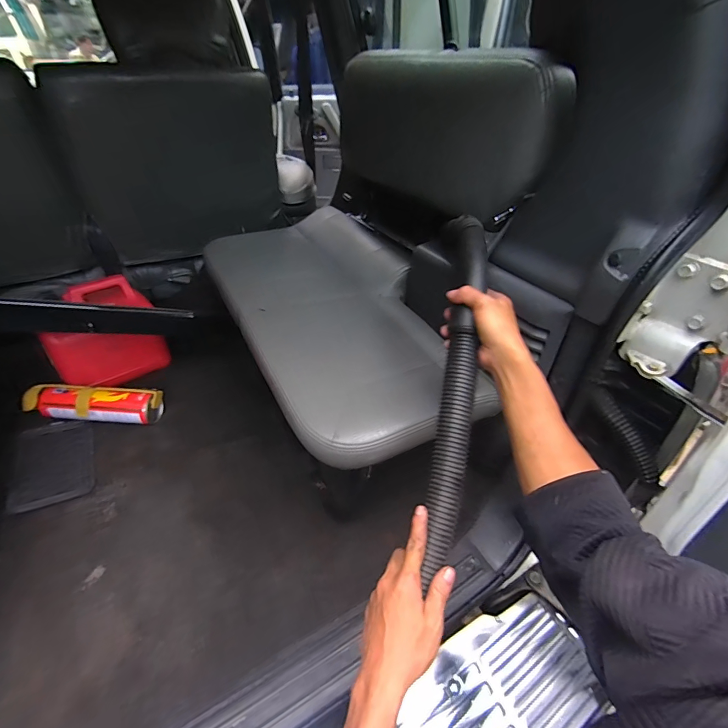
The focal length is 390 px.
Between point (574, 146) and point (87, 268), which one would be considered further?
point (87, 268)

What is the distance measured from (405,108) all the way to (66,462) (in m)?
1.020

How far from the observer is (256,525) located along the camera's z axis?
70.0 cm

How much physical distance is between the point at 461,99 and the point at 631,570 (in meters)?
0.696

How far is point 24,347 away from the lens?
105.6 cm

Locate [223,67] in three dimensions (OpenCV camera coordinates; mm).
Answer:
(-348, -734, 955)

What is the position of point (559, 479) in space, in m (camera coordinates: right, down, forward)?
(0.189, 0.111, 0.373)

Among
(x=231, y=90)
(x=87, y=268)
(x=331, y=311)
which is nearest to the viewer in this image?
(x=331, y=311)

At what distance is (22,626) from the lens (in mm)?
579

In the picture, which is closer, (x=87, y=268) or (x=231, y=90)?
(x=231, y=90)

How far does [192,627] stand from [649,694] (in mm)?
586

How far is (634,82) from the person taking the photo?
43.0 cm

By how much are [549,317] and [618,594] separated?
0.366 metres

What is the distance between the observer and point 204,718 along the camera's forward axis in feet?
1.662

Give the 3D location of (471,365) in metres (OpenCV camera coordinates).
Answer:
(0.127, 0.002, 0.458)

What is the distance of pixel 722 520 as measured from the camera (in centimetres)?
41.3

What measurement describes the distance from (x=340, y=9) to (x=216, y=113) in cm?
40.1

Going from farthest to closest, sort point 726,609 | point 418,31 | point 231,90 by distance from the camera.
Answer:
point 418,31 → point 231,90 → point 726,609

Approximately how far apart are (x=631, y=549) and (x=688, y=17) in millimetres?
481

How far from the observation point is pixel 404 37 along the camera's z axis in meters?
1.624

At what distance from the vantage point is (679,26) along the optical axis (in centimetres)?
37.0

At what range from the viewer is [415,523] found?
0.399 meters

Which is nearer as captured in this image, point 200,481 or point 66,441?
point 200,481
